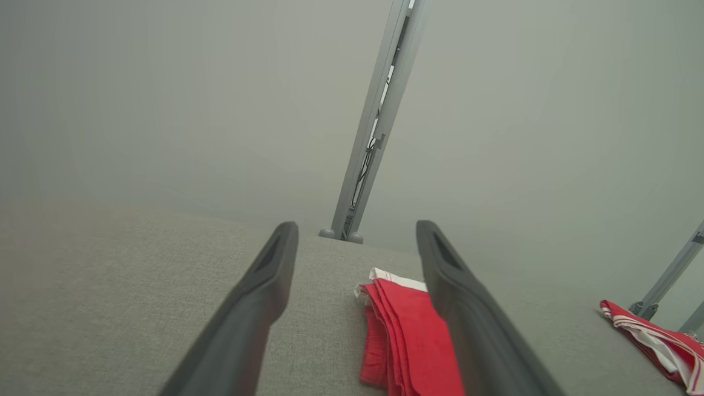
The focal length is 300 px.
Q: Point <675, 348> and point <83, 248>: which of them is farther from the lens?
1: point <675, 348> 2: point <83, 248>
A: 1: point <675, 348>
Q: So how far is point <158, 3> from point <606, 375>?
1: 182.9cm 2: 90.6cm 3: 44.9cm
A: 2: 90.6cm
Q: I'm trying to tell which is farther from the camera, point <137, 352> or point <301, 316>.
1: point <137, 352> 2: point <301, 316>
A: 2: point <301, 316>
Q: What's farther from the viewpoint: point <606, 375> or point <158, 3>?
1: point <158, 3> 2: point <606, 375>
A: 1: point <158, 3>
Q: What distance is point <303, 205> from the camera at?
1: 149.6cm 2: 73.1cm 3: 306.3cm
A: 2: 73.1cm
